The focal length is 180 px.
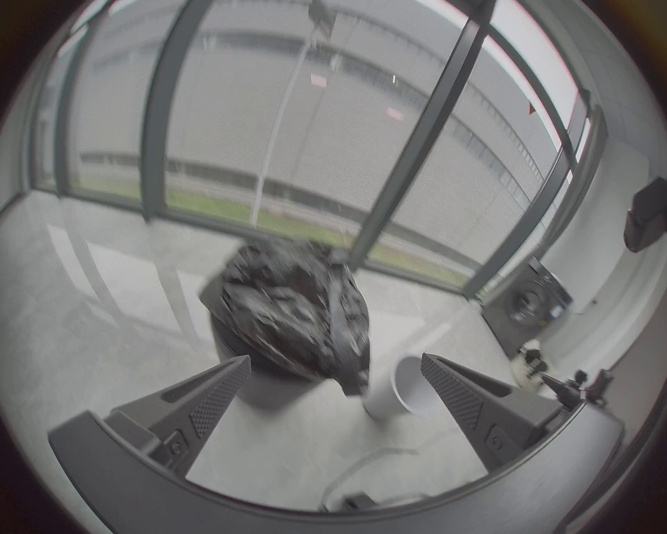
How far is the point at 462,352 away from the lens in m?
1.05

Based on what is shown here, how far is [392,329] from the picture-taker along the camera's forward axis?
0.98m

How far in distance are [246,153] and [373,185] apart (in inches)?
28.43

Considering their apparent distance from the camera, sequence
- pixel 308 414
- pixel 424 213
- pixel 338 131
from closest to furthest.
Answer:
pixel 308 414
pixel 338 131
pixel 424 213

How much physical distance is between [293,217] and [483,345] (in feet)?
6.00

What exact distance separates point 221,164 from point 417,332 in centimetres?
151.4

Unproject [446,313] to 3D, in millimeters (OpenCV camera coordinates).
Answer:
(942, 377, 1335)

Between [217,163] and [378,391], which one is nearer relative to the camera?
[378,391]

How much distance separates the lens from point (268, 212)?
1024 millimetres

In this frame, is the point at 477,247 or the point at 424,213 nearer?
the point at 424,213

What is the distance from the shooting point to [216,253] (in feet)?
2.83

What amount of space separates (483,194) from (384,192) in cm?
79.5

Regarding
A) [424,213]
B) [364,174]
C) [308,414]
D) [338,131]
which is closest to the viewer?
[308,414]

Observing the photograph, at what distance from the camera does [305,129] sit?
0.76 m

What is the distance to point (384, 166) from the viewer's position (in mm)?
907

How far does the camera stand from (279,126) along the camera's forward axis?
28.93 inches

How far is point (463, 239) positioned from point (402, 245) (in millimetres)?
572

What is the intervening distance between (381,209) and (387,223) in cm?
9.7

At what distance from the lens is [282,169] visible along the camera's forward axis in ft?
2.88

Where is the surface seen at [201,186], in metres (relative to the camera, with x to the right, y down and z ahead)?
(-0.775, -0.480, 0.858)

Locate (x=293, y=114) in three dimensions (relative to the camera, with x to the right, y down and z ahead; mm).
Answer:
(-195, -750, 706)

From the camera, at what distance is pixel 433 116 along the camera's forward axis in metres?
0.68

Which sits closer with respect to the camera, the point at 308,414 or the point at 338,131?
the point at 308,414
